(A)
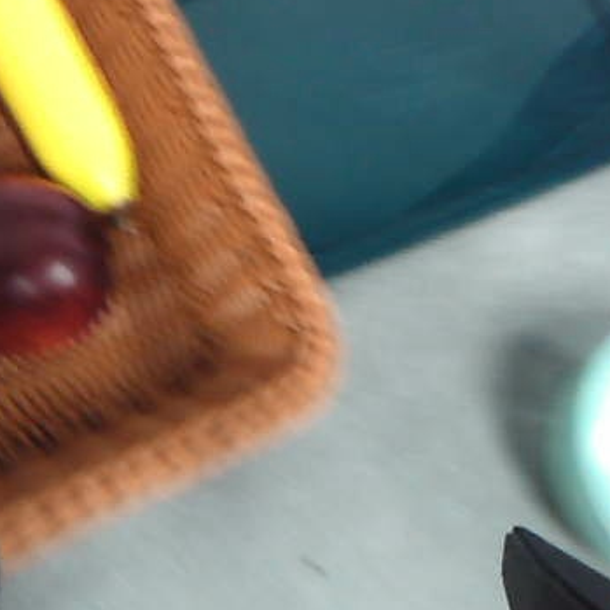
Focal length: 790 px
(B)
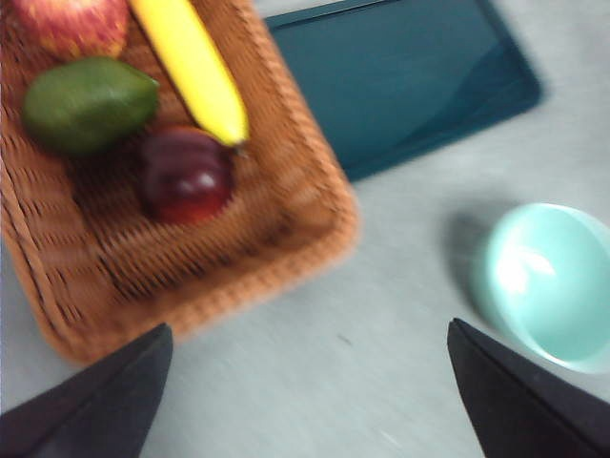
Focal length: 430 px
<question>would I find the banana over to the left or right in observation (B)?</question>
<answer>left</answer>
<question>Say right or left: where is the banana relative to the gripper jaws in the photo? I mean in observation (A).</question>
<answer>left</answer>
